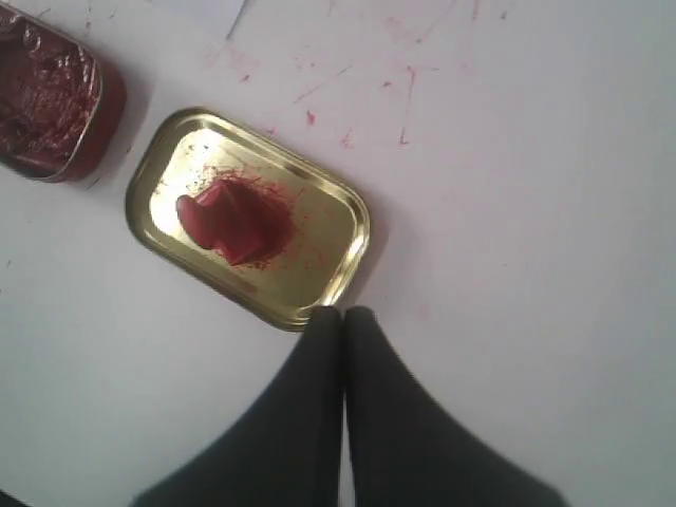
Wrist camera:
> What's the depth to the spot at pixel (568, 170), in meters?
That's 0.26 m.
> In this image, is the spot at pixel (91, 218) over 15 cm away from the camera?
yep
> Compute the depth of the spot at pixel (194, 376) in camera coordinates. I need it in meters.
0.29 m or so.
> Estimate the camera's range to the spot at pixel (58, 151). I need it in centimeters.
Looks like 31 cm.
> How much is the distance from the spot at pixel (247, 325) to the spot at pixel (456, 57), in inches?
7 in
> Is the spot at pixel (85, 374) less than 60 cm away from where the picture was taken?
yep
